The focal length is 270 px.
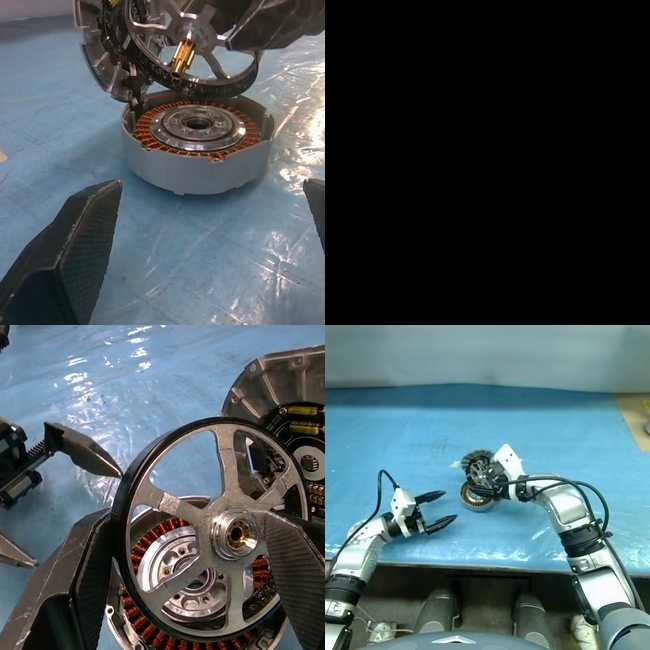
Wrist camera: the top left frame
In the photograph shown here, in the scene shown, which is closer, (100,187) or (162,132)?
(100,187)

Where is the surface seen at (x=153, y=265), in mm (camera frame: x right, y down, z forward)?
(-3, 46, 119)

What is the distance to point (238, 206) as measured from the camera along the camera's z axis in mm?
147

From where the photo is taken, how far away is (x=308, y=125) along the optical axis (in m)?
0.219

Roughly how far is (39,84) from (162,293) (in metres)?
0.269

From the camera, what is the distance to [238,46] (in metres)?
0.106

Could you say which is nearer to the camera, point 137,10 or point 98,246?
point 98,246

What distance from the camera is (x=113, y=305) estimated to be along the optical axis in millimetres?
105

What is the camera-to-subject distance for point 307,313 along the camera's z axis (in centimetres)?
9.9

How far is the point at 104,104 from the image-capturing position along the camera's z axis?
0.854 ft

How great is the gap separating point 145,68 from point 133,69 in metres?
0.013

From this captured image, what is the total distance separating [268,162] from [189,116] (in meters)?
0.064

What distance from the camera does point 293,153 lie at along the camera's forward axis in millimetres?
187

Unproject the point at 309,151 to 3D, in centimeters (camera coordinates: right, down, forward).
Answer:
(10.9, -0.8, 18.8)

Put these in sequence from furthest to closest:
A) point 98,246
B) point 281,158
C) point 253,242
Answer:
point 281,158, point 253,242, point 98,246

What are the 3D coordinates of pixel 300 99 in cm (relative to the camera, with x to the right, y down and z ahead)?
(14.0, -6.4, 25.8)

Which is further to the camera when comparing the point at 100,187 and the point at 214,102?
the point at 214,102

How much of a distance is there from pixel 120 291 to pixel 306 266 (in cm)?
8.3

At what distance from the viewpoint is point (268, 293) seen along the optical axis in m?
0.106

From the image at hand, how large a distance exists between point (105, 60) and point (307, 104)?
20.5cm

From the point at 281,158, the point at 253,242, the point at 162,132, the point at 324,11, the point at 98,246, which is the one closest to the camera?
the point at 98,246

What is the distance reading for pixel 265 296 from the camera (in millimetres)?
105

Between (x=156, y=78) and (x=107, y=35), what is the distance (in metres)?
0.035
